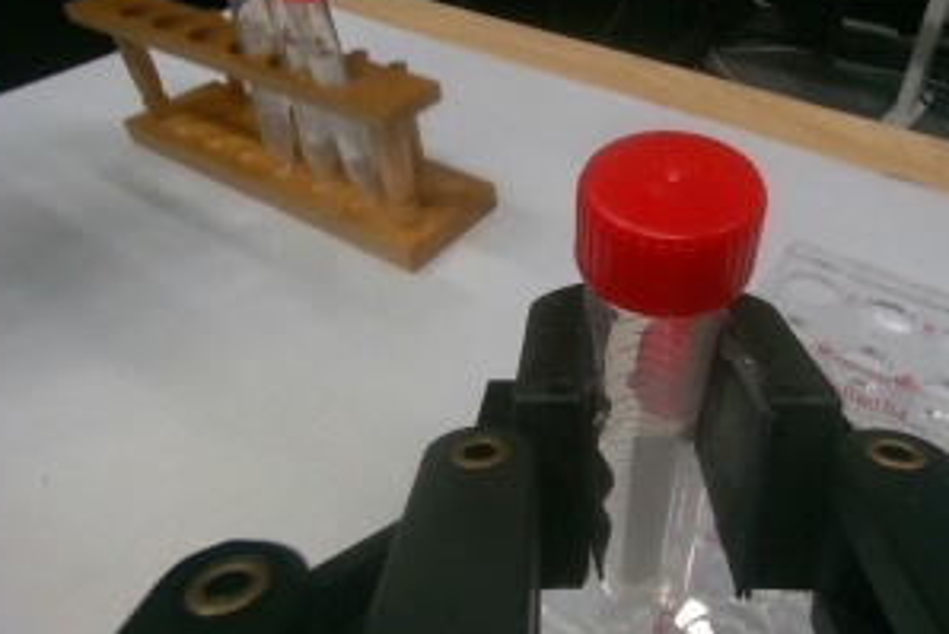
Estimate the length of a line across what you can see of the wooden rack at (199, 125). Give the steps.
Physical size ~ 26.0 cm
Opposite edges: (65, 7), (491, 208)
Size in pixels = sqrt((491 - 65)**2 + (208 - 7)**2) = 471 px
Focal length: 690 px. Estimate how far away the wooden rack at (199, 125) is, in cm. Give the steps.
Depth = focal length * physical size / size in pixels = 690 * 26.0 / 471 = 38.1 cm
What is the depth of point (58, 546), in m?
0.24
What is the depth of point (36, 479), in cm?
25.6
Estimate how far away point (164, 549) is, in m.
0.23
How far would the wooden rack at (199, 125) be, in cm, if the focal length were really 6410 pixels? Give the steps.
Depth = focal length * physical size / size in pixels = 6410 * 26.0 / 471 = 353.8 cm
